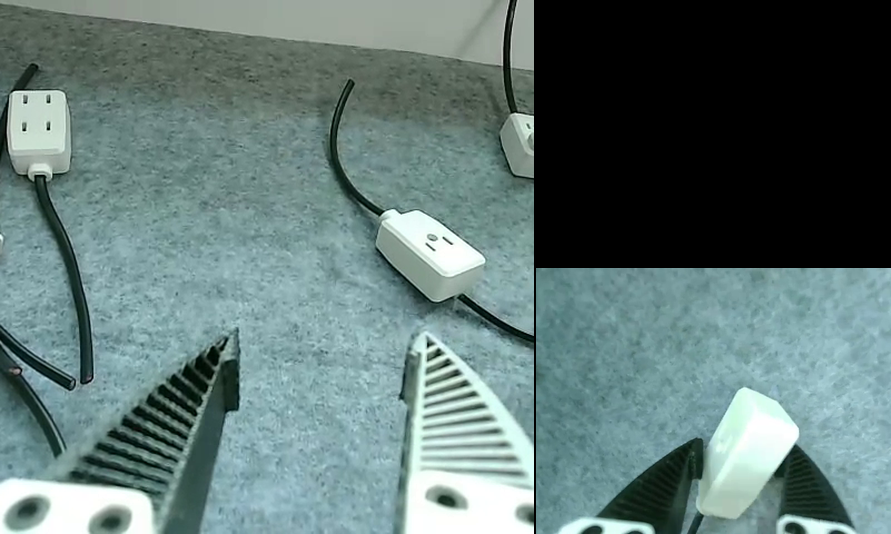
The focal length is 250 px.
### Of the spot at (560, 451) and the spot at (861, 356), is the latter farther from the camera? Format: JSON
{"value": false}

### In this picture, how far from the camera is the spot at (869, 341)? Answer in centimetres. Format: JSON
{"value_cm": 10.5}

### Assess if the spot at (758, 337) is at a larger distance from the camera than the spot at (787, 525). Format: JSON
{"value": true}

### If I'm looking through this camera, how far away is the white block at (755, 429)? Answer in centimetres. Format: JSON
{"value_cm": 9.1}

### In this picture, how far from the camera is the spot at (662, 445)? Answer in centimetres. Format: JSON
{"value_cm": 13.1}

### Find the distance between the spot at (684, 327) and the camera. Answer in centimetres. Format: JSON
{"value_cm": 11.3}

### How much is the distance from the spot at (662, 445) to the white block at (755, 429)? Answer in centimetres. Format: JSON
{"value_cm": 6.1}

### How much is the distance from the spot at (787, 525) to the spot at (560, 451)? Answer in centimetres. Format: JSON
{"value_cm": 12.9}

